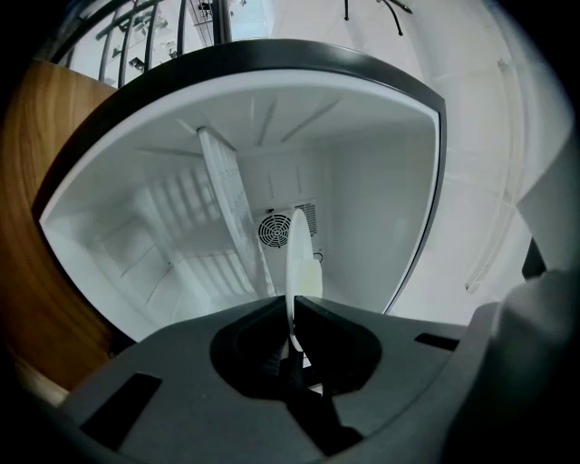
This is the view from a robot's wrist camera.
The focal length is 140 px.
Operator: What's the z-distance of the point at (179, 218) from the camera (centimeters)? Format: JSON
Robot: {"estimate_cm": 22.1}
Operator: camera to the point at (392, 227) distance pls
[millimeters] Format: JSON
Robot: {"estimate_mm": 163}
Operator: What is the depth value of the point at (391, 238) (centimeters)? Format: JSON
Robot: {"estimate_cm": 16.8}
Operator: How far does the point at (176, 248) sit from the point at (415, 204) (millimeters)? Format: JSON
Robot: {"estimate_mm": 410}
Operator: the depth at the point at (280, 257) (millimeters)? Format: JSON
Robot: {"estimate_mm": 324}
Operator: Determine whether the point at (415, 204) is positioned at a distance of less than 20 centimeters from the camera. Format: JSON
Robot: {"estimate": true}
